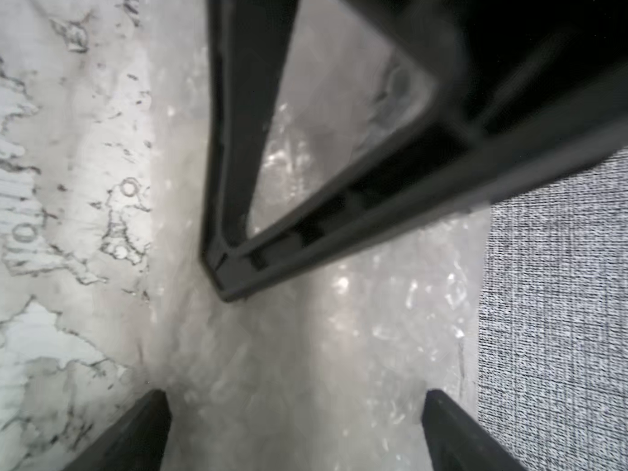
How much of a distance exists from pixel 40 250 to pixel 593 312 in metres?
0.43

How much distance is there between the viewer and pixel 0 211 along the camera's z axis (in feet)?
0.25

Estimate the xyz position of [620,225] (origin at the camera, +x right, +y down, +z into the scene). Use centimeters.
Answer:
(28.8, -0.9, 30.1)

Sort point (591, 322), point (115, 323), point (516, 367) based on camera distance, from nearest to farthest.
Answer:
point (115, 323), point (591, 322), point (516, 367)

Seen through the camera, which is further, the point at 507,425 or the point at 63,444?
the point at 507,425

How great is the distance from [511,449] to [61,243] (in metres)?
0.47

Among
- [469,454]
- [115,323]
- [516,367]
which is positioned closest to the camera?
[469,454]

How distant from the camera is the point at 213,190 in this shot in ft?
0.23

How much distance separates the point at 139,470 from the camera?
0.08 m

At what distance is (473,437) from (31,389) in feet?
0.39

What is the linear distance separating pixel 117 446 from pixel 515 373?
0.42 m

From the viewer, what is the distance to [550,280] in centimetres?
33.7

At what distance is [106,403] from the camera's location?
93 millimetres

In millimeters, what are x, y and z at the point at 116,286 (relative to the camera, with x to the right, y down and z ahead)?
(-66, 16, 97)

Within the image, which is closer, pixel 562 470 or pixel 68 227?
pixel 68 227

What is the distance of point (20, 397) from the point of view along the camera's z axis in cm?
7.8

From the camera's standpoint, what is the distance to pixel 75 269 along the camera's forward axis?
0.293 feet

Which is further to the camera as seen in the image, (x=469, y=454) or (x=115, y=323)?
(x=115, y=323)

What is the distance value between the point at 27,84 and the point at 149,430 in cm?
9.8

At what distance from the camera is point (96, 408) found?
91 millimetres

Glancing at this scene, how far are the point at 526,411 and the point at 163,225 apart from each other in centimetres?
43.4

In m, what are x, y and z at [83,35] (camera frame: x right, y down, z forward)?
(-0.074, -0.059, 0.094)

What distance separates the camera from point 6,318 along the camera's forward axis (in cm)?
7.7
